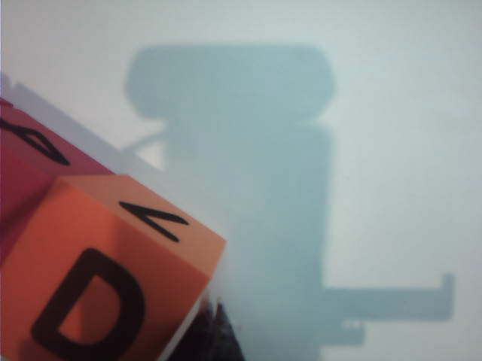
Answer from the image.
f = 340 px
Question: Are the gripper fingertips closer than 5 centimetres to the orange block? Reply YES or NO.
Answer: YES

